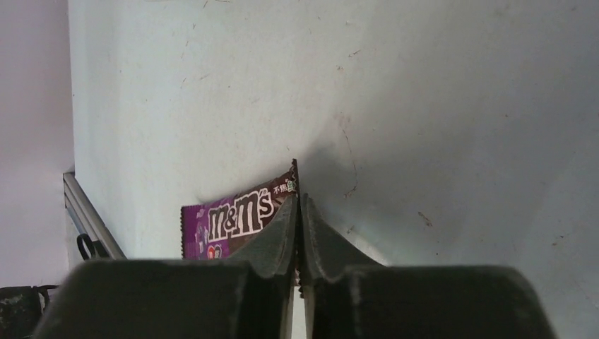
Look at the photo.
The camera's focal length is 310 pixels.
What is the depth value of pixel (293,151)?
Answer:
It's about 16.6 centimeters away.
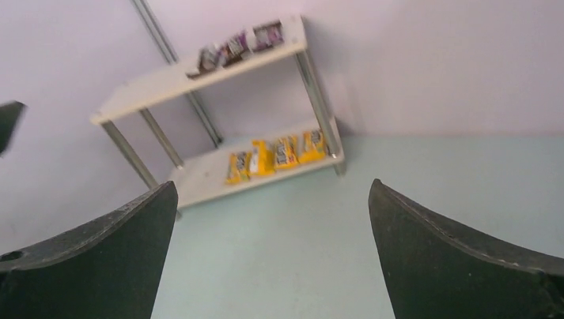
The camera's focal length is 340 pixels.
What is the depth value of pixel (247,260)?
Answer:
It's about 73.4 centimeters away.
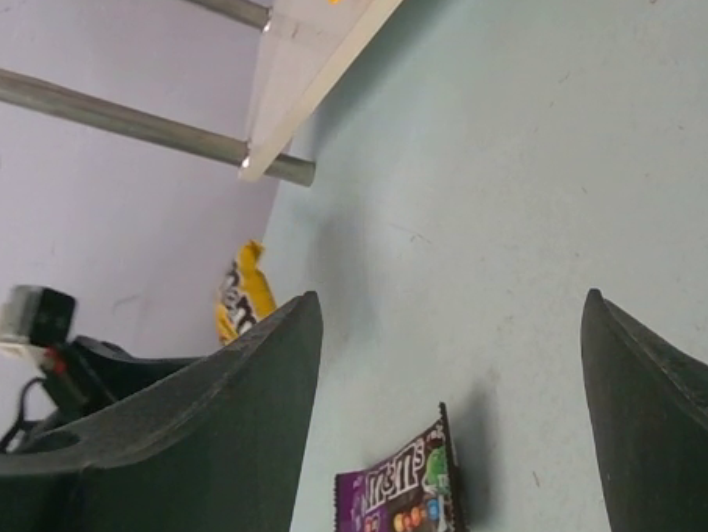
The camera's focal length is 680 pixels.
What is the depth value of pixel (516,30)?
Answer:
It's about 37.1 centimeters away.
